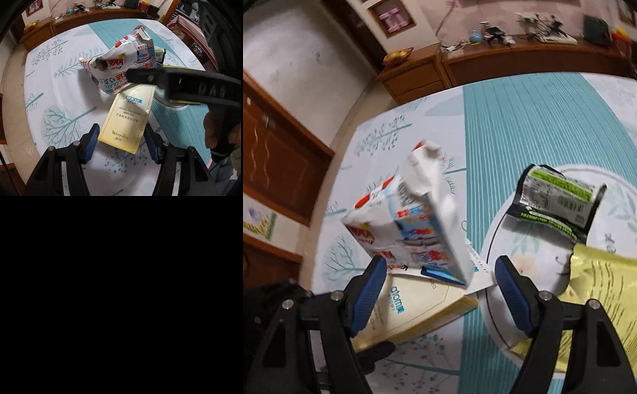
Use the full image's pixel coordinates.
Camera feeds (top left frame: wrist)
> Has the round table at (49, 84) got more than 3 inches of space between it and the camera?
Yes.
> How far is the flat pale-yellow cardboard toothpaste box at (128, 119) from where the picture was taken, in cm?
10.5 centimeters.
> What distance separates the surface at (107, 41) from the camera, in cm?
20.6 centimeters.
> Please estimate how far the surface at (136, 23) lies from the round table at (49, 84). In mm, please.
374 millimeters.
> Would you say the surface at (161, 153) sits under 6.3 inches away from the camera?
Yes.
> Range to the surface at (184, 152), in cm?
6.1 centimeters.
